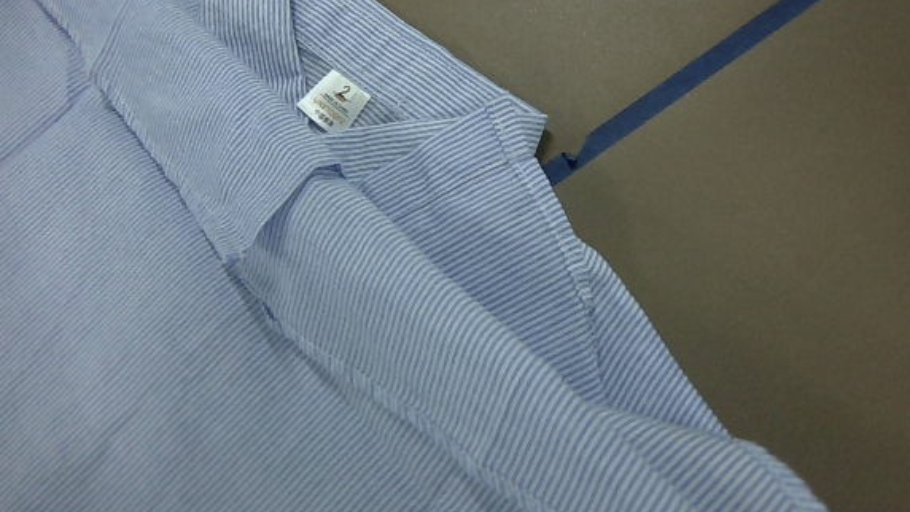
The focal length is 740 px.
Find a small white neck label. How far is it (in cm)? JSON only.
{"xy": [334, 102], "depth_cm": 32.4}
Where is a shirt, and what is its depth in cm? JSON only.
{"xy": [288, 337], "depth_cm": 28.7}
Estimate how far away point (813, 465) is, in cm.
24.5
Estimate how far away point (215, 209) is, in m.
0.308
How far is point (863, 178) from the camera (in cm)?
27.1
